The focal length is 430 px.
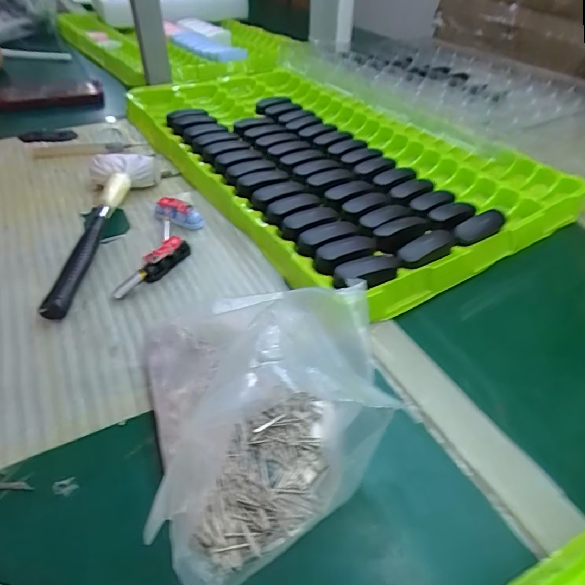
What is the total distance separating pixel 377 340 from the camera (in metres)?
0.369

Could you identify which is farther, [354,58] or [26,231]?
[354,58]

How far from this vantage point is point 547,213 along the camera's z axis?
47.7 cm

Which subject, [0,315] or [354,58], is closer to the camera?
[0,315]

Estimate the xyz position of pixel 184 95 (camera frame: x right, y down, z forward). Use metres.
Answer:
(-0.168, -0.309, 0.685)

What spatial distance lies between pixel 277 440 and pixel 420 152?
1.545 feet

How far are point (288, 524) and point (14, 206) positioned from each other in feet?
1.567

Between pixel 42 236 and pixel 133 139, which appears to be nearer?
pixel 42 236

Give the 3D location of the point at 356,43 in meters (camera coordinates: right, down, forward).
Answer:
(0.127, -0.496, 0.863)

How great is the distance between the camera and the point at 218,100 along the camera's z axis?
714 millimetres

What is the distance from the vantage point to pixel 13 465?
11.23 inches

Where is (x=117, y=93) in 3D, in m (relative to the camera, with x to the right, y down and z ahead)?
(-0.327, -0.372, 0.820)

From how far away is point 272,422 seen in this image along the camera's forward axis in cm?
30.3

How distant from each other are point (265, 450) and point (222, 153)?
14.24 inches

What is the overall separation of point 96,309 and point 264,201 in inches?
7.63

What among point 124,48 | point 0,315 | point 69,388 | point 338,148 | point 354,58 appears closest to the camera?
point 69,388

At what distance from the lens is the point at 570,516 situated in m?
0.269

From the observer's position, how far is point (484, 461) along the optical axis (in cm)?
30.6

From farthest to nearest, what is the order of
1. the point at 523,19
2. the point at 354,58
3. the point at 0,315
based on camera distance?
the point at 523,19 → the point at 354,58 → the point at 0,315

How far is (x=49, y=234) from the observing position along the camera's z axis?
45.5 centimetres

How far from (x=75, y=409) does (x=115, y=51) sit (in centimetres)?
84.1

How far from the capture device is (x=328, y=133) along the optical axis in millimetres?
590

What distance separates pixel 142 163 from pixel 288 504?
1.389ft
